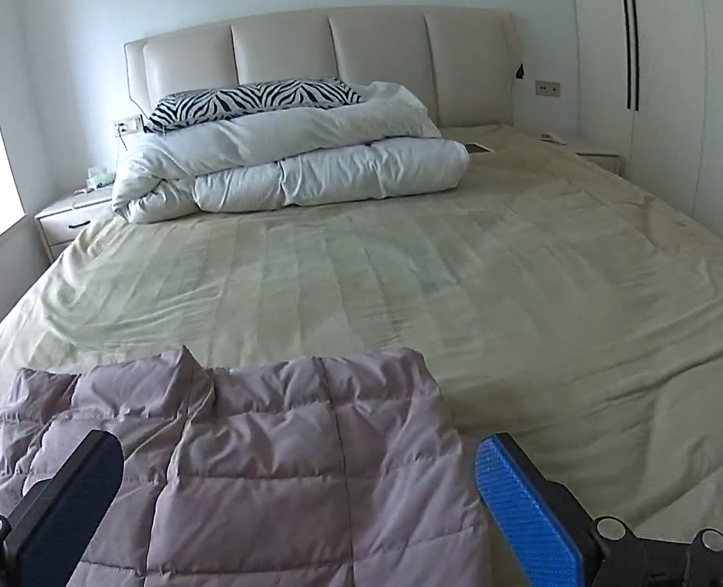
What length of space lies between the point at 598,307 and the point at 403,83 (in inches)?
60.13

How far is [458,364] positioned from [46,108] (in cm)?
235.2

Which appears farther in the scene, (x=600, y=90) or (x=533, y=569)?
(x=600, y=90)

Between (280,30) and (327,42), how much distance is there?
0.215m

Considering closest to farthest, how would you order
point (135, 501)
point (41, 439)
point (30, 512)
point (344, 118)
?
point (30, 512) < point (135, 501) < point (41, 439) < point (344, 118)

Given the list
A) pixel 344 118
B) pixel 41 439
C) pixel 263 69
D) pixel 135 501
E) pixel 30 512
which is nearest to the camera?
pixel 30 512

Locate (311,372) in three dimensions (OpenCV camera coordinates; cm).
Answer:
(-4.6, 7.3, 39.3)

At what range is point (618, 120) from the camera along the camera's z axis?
1.826 metres

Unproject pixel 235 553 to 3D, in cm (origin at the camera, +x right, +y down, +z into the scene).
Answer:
(-7.6, 16.9, 23.3)

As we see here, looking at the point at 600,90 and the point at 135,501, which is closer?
the point at 135,501

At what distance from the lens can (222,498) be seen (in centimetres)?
25.9

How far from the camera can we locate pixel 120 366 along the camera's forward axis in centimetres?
37.4

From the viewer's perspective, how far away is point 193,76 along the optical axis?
5.336ft

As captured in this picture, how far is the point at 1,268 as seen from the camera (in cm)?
132.5

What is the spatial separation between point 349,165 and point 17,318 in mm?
841

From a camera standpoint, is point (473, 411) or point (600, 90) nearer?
point (473, 411)

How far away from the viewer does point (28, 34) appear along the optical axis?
143.1cm

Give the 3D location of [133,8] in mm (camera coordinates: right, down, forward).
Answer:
(-1034, -1420, 1529)

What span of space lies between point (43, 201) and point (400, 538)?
7.544 ft

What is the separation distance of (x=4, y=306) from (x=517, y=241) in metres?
1.849

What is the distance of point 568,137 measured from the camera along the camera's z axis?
207.7 cm

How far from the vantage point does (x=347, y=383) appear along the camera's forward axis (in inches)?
15.39

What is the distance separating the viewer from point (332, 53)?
168.2 centimetres
